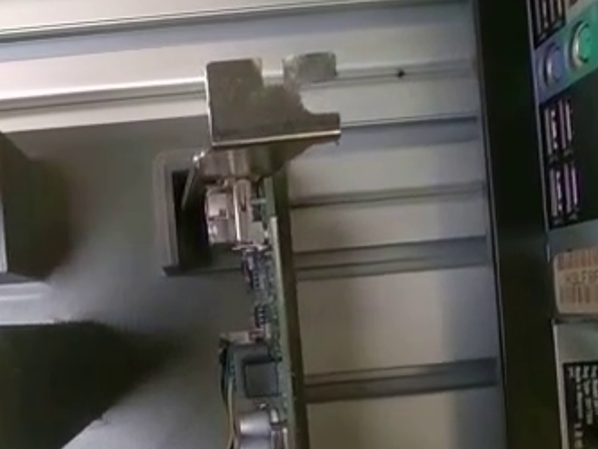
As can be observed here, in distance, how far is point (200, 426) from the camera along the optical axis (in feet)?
0.69

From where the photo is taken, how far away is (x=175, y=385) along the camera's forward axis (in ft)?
0.70

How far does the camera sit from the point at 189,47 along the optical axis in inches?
9.24

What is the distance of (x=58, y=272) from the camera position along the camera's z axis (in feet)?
0.70

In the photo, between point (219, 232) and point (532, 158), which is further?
point (532, 158)

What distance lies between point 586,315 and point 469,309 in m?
0.04

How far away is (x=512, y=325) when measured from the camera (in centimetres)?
21.6

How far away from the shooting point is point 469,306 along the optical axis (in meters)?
0.23

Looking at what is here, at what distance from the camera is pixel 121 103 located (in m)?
0.23

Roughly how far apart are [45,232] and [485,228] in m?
0.14

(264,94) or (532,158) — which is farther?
(532,158)

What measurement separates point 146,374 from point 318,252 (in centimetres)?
6.7

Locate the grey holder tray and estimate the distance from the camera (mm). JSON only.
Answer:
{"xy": [20, 216], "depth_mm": 189}

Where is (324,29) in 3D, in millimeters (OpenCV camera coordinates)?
(7, -62, 241)

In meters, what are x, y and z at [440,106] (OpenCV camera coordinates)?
(0.045, -0.037, 0.242)

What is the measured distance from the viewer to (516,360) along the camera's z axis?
0.21 metres

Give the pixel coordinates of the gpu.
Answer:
(268,322)

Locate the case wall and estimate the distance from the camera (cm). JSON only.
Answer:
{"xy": [500, 322], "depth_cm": 21.7}

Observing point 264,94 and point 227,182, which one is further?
point 227,182

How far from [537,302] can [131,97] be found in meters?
0.14
